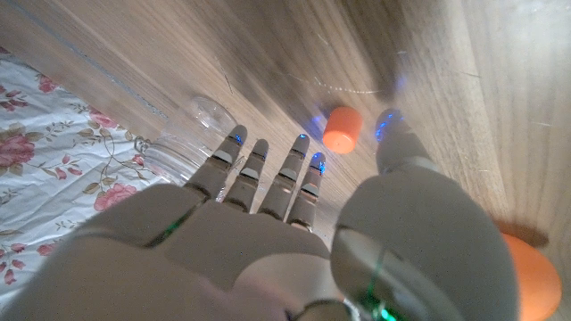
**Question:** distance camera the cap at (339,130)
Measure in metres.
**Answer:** 0.146 m

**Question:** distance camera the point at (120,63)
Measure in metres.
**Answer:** 0.246 m

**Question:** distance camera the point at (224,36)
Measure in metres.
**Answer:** 0.150 m

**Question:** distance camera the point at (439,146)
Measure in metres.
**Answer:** 0.149 m

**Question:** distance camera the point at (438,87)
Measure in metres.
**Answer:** 0.116 m

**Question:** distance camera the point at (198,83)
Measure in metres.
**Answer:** 0.211 m

